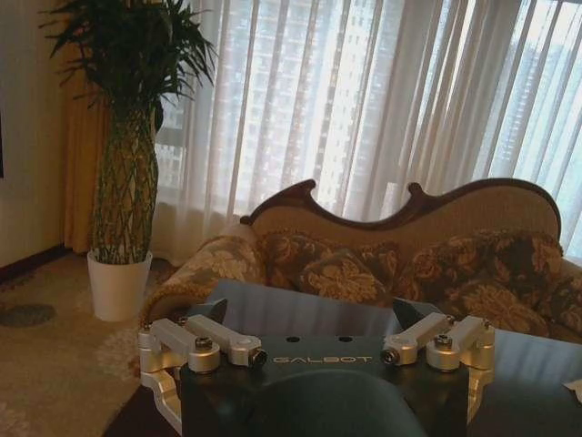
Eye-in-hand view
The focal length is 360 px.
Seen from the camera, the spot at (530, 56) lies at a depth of 90.4 inches.
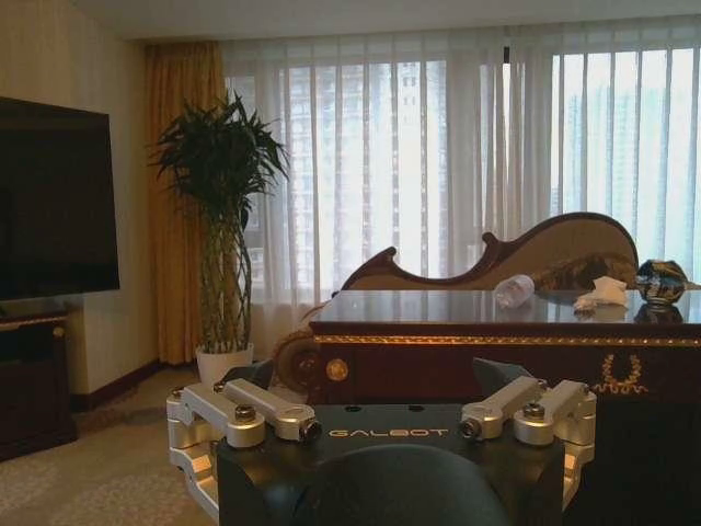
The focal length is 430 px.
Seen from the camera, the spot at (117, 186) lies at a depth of 107.3 inches.
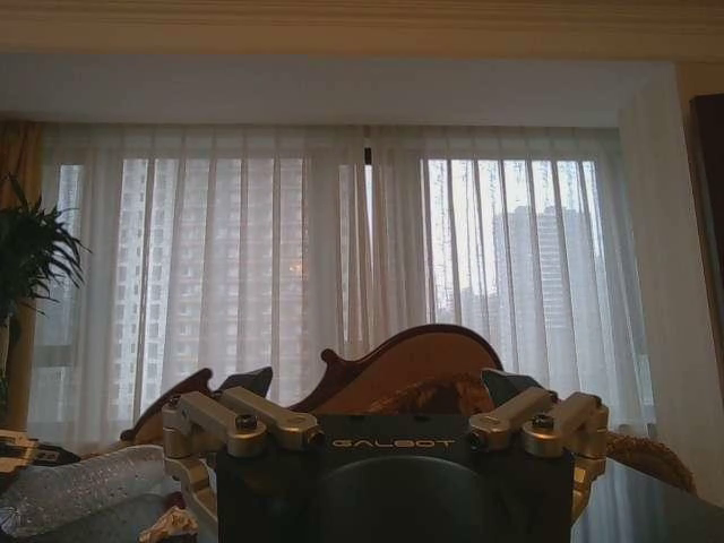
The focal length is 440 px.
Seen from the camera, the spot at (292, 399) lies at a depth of 99.4 inches.
